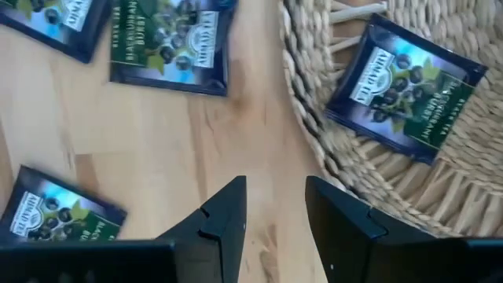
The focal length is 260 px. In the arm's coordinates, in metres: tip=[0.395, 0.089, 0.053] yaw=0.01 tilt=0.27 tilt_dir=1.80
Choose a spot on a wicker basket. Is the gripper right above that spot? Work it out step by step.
Wicker basket: pixel (442, 196)
Going straight down, the gripper lands at: (278, 162)
Gap right in the picture: about 0.108 m
Gap up in the picture: about -0.023 m
Picture right, in the arm's axes = (cos(yaw), sin(yaw)) = (cos(0.01), sin(0.01)) = (1.000, 0.010)
Picture up, in the arm's axes = (-sin(yaw), cos(yaw)) = (-0.010, 1.000)
Move = gap right * picture right + gap up * picture up = 0.108 * (1.000, 0.010) + (-0.023) * (-0.010, 1.000) = (0.108, -0.022) m
Target = tip + move = (0.395, 0.089) + (0.108, -0.022) = (0.503, 0.067) m
Distance to move = sqrt(0.108^2 + (-0.022)^2) = 0.110 m
Lined up (within 0.02 m)? 0.110 >= 0.02, so no
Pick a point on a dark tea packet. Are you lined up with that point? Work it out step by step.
Dark tea packet: pixel (409, 82)
Going straight down, the gripper lands at: (278, 162)
Gap right in the picture: about 0.075 m
Gap up in the picture: about 0.049 m
Picture right, in the arm's axes = (cos(yaw), sin(yaw)) = (cos(0.01), sin(0.01)) = (1.000, 0.010)
Picture up, in the arm's axes = (-sin(yaw), cos(yaw)) = (-0.010, 1.000)
Move = gap right * picture right + gap up * picture up = 0.075 * (1.000, 0.010) + 0.049 * (-0.010, 1.000) = (0.075, 0.050) m
Target = tip + move = (0.395, 0.089) + (0.075, 0.050) = (0.470, 0.139) m
Distance to move = sqrt(0.075^2 + 0.050^2) = 0.090 m
Lined up (within 0.02 m)? 0.090 >= 0.02, so no
